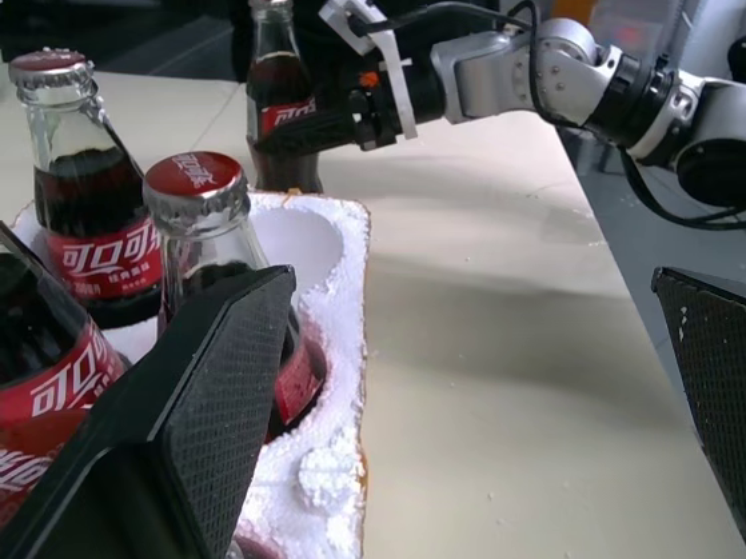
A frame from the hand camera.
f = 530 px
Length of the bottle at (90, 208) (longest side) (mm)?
My estimate is 121 mm.
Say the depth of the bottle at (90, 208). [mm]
226 mm from the camera.
